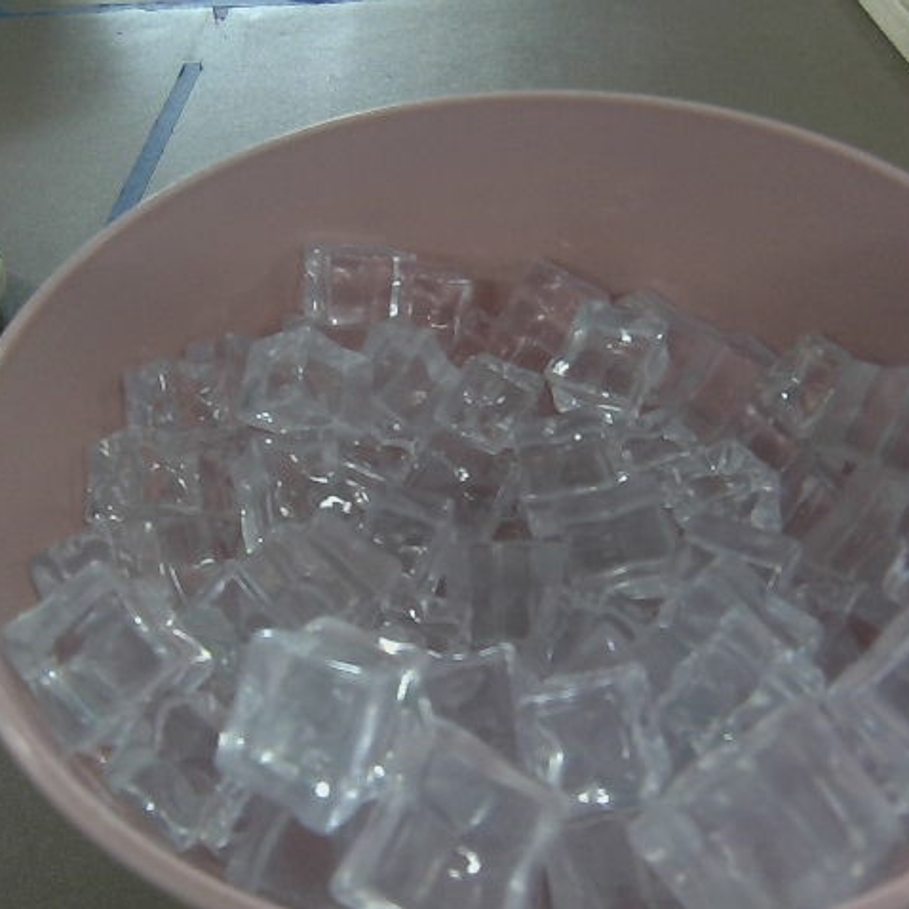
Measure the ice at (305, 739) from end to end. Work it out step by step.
Real size ≈ 3.2 cm
Edge pixels: (282, 807), (347, 624)
Apparent size = sqrt((347 - 282)^2 + (807 - 624)^2) = 194 px
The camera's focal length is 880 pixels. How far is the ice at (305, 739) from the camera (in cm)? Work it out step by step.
Depth = focal length * real size / apparent size = 880 * 3.2 / 194 = 14.5 cm
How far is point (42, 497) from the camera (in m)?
0.174
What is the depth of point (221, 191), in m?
0.211
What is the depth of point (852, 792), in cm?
12.7
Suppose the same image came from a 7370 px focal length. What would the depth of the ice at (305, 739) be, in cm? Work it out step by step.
Depth = focal length * real size / apparent size = 7370 * 3.2 / 194 = 121.6 cm
